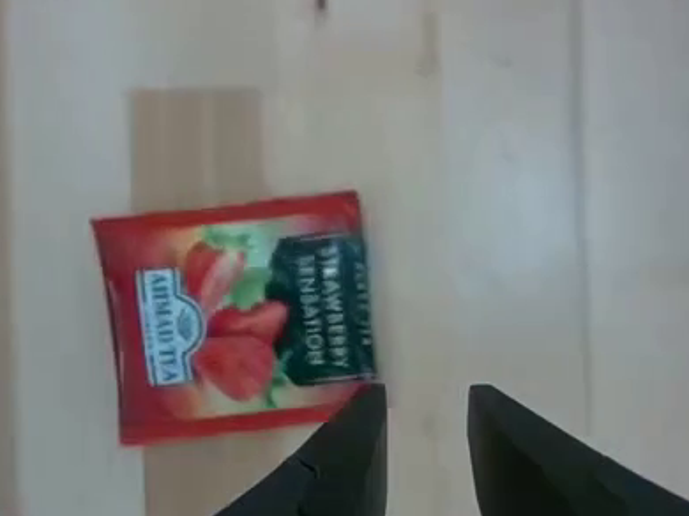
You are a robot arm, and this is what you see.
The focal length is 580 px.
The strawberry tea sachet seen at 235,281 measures 7.3 cm across.
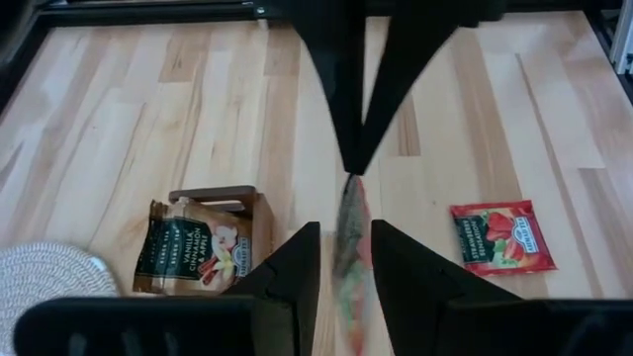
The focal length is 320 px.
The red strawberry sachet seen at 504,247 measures 7.3 cm across.
